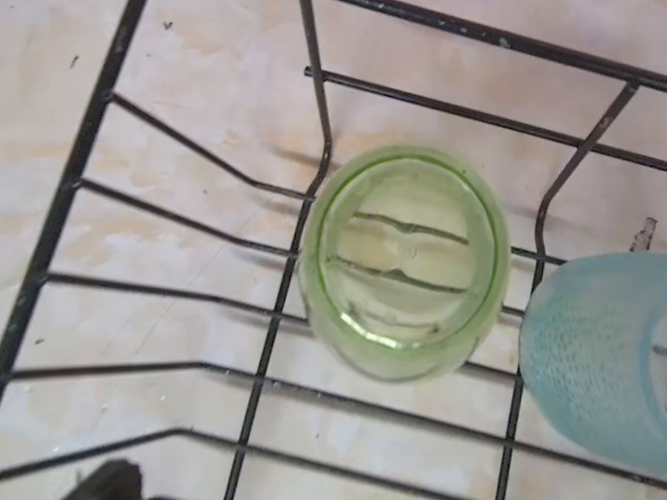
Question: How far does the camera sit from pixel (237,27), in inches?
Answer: 12

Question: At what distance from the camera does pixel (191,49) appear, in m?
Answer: 0.30

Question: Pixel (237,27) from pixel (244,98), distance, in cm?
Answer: 4

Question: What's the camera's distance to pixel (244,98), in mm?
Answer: 299

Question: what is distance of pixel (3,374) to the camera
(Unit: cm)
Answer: 17

